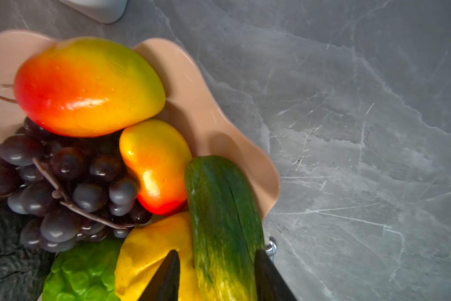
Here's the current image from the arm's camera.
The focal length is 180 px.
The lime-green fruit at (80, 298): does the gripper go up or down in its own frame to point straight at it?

Down.

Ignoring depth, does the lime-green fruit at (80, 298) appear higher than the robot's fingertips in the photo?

No.

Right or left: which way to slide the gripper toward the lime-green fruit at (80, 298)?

Left.

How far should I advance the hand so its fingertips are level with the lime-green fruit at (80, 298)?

11 millimeters.

